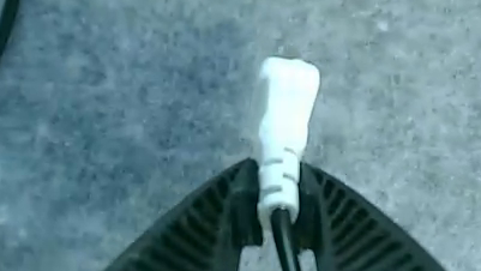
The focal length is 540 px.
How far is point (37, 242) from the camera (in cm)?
17.2
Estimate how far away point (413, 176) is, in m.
0.182
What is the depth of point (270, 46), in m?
0.188
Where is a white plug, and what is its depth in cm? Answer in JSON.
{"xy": [289, 82], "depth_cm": 13.3}
